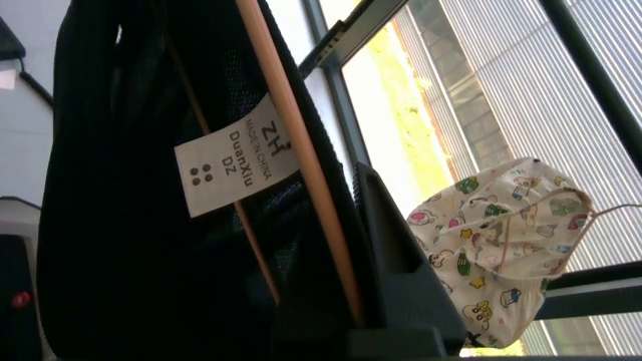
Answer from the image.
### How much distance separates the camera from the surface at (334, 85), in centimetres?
It's about 128.6 centimetres away.

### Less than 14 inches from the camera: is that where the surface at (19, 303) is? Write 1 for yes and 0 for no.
0

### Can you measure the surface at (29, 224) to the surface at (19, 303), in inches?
About 6.0 inches, straight-line.

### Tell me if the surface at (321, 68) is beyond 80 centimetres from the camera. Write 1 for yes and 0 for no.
1

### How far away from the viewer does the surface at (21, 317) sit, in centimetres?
56.9 centimetres or so.

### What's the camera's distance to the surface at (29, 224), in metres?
The surface at (29, 224) sits about 0.633 metres away.

